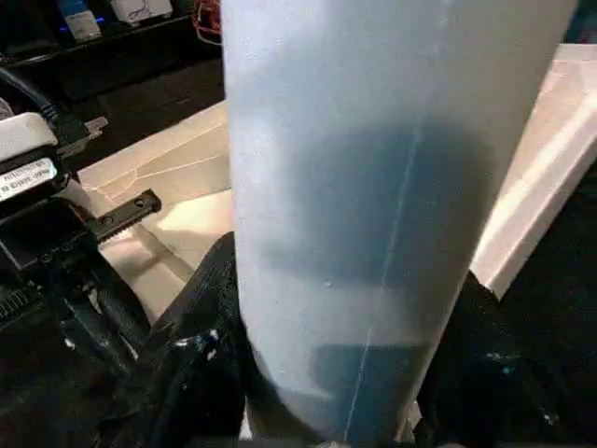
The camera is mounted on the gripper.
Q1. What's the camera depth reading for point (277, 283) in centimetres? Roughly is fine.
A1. 6 centimetres

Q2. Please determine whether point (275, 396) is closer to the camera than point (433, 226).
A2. No

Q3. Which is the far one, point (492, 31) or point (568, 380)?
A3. Point (568, 380)

